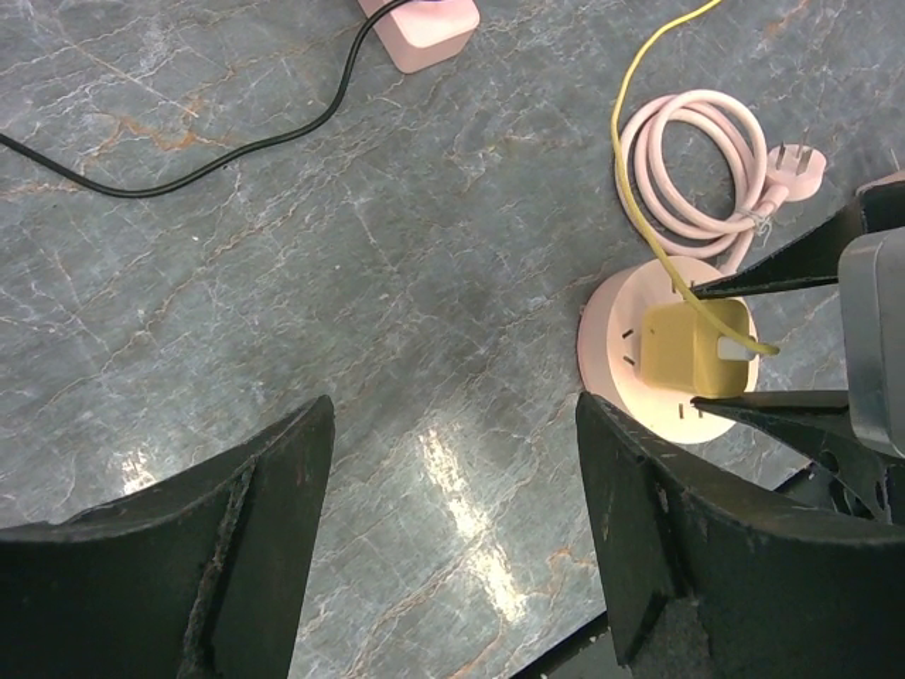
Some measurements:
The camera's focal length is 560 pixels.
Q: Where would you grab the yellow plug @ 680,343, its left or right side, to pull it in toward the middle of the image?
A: Left
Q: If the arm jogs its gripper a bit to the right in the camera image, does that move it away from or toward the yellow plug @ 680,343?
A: Toward
